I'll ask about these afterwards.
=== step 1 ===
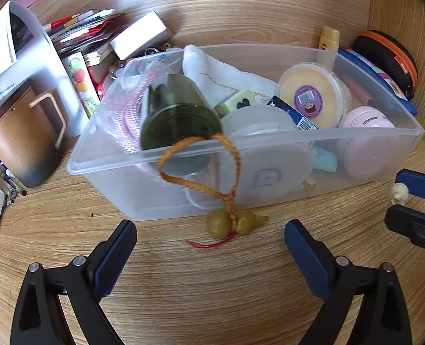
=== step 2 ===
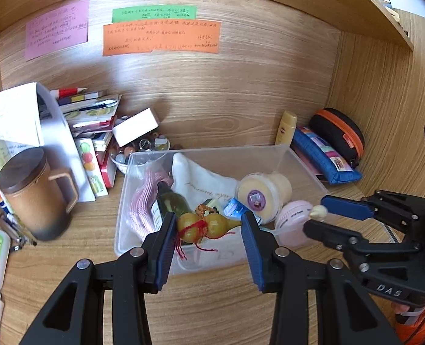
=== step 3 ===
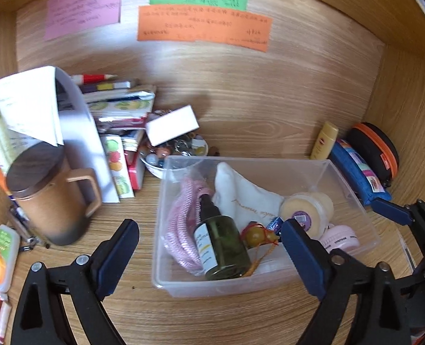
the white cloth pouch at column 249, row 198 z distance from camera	0.22 m
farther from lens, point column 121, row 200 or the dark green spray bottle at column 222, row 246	Point column 121, row 200
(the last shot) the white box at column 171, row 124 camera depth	0.25 m
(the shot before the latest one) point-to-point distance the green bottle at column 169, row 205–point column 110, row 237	0.13 m
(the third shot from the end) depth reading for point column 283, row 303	0.09 m
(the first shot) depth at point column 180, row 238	0.13 m
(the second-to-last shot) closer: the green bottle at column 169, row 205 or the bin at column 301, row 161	The green bottle
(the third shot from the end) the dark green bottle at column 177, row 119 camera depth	0.08 m
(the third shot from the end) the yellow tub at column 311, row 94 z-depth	0.13 m
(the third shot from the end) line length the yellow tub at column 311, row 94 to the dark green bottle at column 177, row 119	0.12 m
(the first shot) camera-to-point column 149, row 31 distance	0.17 m
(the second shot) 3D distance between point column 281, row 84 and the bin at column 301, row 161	0.21 m
